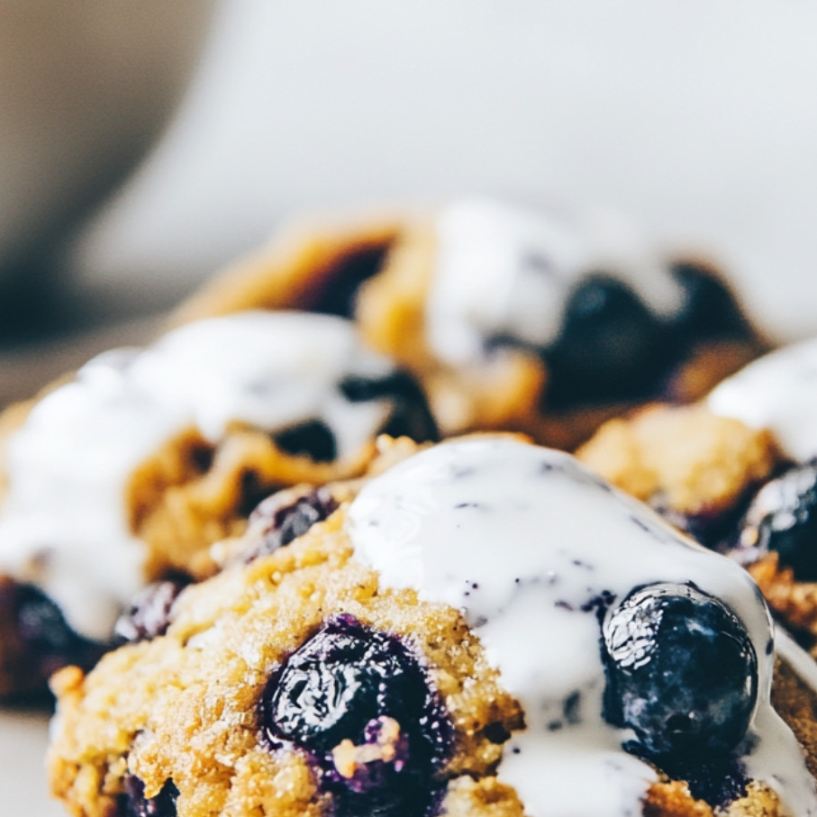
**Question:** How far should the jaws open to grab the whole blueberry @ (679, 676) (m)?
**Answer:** 0.013 metres

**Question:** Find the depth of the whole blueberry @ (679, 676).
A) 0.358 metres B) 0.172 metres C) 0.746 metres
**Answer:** B

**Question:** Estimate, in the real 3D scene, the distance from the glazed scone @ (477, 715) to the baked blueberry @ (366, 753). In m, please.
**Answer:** 0.011 metres

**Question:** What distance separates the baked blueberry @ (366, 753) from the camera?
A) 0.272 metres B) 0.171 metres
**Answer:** B

